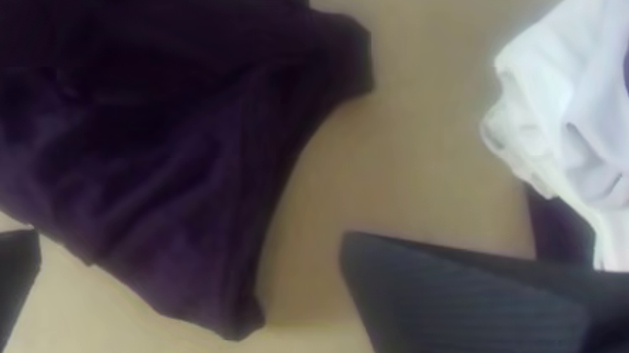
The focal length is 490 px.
(1) Which object lies further away from the lens, the surface at x=261, y=278 or the surface at x=77, y=124? Answer in a sentence.
Solution: Of the pair the surface at x=261, y=278 and the surface at x=77, y=124, the one farther out is the surface at x=261, y=278.
(2) distance from camera to the surface at x=373, y=140? Answer in a sentence.
Solution: Seen from the camera, the surface at x=373, y=140 lies at a depth of 0.318 m.
(3) Which is more close to camera, the surface at x=226, y=124 or the surface at x=565, y=235? Answer in a sentence.
Solution: The surface at x=226, y=124 and the surface at x=565, y=235 differ in depth, and the closer of them is the surface at x=226, y=124.
(4) What's the camera's distance to the surface at x=343, y=302? Answer in a sentence.
Solution: Measured from the camera, the surface at x=343, y=302 is 0.293 m away.
(5) 0.5 m — is the surface at x=343, y=212 closer than that to the camera? Write 1 for yes and 0 for no.
Solution: 1
